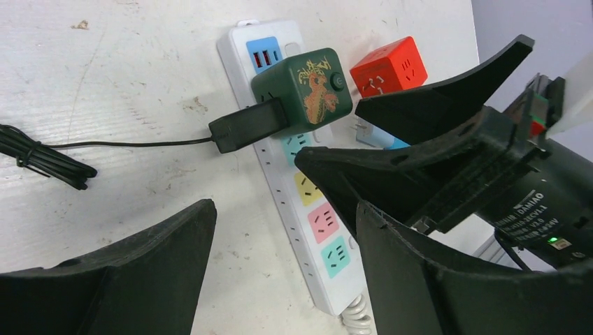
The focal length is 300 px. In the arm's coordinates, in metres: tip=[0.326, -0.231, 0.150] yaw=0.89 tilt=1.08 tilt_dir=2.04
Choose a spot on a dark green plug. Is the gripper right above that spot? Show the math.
Dark green plug: pixel (303, 80)
Where the gripper would land: (191, 197)
Error right in the image ≈ 0.049 m
Error up in the image ≈ 0.087 m
Image right, in the arm's axes = (cos(yaw), sin(yaw)) = (cos(0.89), sin(0.89)) = (0.629, 0.777)
Image up, in the arm's axes = (-sin(yaw), cos(yaw)) = (-0.777, 0.629)
Move = error right · image right + error up · image up = 0.049 · (0.629, 0.777) + 0.087 · (-0.777, 0.629) = (-0.037, 0.093) m
New position = tip + move = (0.326, -0.231) + (-0.037, 0.093) = (0.289, -0.138) m
Distance to move = √((-0.037)² + 0.093²) = 0.100 m
Lined up (within 0.02 m)? 0.100 ≥ 0.02, so no
